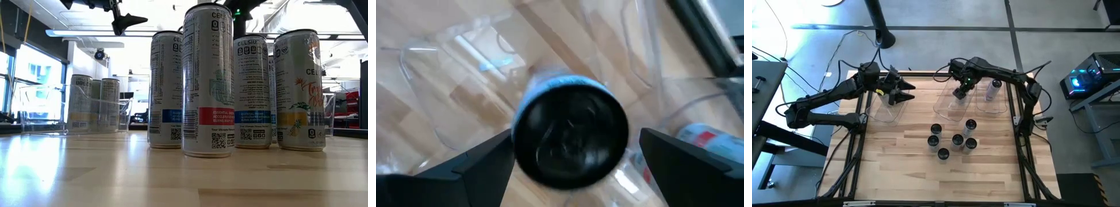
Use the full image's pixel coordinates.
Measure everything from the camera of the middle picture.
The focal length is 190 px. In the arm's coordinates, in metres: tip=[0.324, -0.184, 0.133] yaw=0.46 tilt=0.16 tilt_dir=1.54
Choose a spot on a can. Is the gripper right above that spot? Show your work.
Can: at (570, 133)
Spot straight below the gripper: (581, 134)
Offset right in the picture: about -0.009 m
Offset up in the picture: about 0.008 m
Picture right, in the arm's axes = (cos(yaw), sin(yaw)) = (cos(0.46), sin(0.46)) = (0.896, 0.444)
Picture up, in the arm's axes = (-sin(yaw), cos(yaw)) = (-0.444, 0.896)
Move = offset right * picture right + offset up * picture up = -0.009 * (0.896, 0.444) + 0.008 * (-0.444, 0.896) = (-0.012, 0.003) m
Target = tip + move = (0.324, -0.184) + (-0.012, 0.003) = (0.312, -0.181) m
Distance to move = sqrt((-0.012)^2 + 0.003^2) = 0.012 m
Lined up (within 0.02 m)? 0.012 < 0.02, so yes
